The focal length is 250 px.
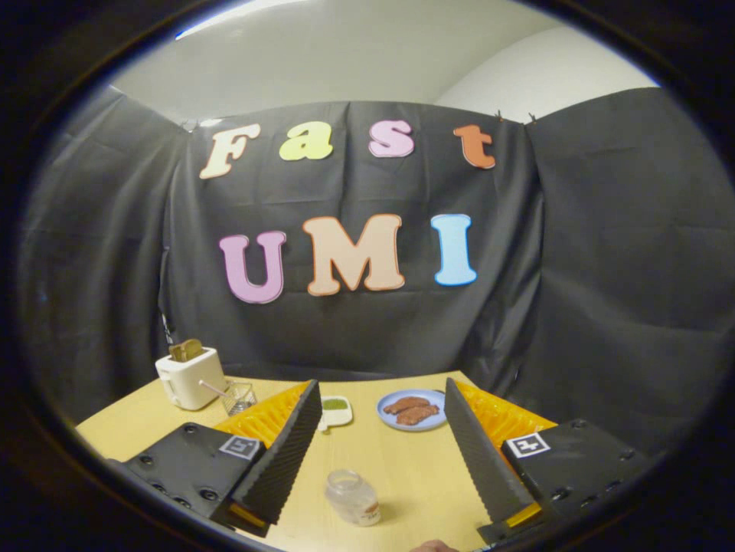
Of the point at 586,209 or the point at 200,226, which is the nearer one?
the point at 586,209

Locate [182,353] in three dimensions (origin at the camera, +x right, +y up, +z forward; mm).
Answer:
(-554, -250, 556)

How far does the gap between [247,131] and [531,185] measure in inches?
53.27

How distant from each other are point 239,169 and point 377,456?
1.282m

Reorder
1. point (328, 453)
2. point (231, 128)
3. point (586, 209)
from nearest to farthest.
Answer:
point (328, 453), point (586, 209), point (231, 128)

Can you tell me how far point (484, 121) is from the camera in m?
0.885

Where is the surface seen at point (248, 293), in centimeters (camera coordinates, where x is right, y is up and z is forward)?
(-48.8, -7.6, 94.4)

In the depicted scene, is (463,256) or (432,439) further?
(463,256)

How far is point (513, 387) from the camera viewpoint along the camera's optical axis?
0.868 metres

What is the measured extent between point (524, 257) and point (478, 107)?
114.8 cm

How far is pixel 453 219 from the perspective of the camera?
2.899ft

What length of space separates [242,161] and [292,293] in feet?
2.455

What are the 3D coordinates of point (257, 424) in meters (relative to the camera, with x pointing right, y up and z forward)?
(-0.052, -0.075, 0.086)

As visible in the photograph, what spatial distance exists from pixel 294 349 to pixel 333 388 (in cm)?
30.3

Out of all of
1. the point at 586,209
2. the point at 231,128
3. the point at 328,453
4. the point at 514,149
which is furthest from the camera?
the point at 231,128

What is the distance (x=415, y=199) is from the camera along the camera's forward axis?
2.969 ft

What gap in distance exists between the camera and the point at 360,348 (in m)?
0.915

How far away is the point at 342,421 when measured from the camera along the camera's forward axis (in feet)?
1.650

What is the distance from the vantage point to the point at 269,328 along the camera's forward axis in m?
0.938

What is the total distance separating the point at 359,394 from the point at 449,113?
135.5 cm

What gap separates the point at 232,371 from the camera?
936mm

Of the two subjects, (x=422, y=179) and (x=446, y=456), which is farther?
(x=422, y=179)

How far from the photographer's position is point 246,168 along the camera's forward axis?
0.945 meters
